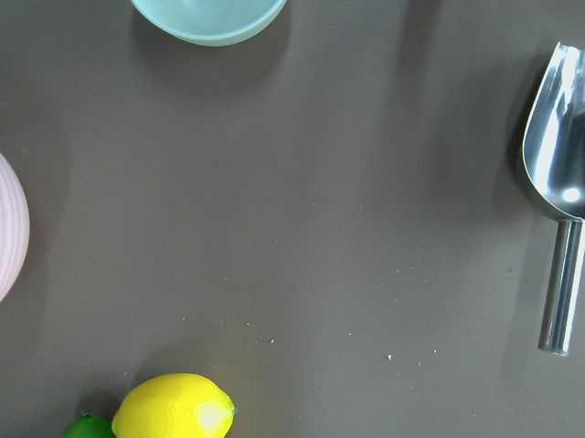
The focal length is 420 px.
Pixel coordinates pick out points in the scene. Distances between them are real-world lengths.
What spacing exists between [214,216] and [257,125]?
86 millimetres

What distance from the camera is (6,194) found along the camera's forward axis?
290 mm

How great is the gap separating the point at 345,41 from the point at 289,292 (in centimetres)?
21.6

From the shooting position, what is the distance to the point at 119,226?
36.3 cm

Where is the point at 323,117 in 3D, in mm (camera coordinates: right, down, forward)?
(25, -85, 354)

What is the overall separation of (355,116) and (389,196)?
0.073 m

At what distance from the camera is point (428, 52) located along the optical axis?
1.149 ft

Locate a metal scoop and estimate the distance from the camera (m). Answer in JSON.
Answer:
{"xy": [558, 165], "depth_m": 0.327}

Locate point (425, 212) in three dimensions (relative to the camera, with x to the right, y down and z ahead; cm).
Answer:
(10.9, -0.5, 35.0)

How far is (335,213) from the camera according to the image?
35.4cm

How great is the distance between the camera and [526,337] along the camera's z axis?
1.134 feet

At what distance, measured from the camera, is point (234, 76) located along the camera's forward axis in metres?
0.358

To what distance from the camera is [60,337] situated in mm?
365

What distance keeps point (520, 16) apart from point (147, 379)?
1.429 ft

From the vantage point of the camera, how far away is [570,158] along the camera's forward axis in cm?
32.9
